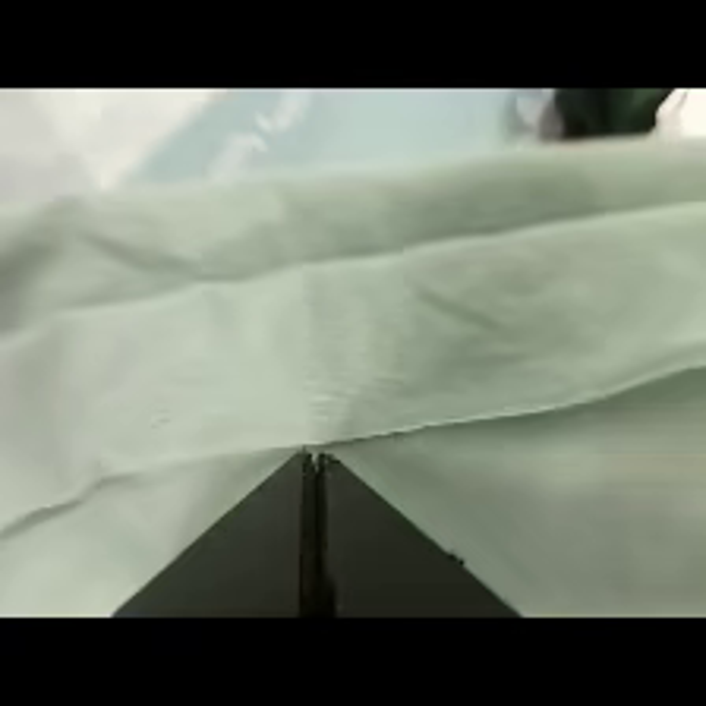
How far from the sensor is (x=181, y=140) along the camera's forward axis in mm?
244

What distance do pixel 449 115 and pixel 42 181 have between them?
0.592ft

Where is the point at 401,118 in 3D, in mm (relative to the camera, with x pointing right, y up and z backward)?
(29, 100, -306)

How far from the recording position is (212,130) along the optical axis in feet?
0.822

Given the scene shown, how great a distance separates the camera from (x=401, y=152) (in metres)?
0.309

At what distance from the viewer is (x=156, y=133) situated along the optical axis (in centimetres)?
23.7

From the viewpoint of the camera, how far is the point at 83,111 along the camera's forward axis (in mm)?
218

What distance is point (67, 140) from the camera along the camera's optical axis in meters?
0.217

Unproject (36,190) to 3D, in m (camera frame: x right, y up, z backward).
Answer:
(-0.083, 0.050, -0.216)

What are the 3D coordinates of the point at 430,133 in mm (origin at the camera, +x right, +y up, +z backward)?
(42, 97, -318)

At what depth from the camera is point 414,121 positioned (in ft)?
1.021

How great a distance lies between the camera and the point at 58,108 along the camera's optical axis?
0.213 meters

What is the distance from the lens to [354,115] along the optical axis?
0.948 feet

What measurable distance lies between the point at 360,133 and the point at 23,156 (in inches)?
5.16

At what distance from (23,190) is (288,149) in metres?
0.096
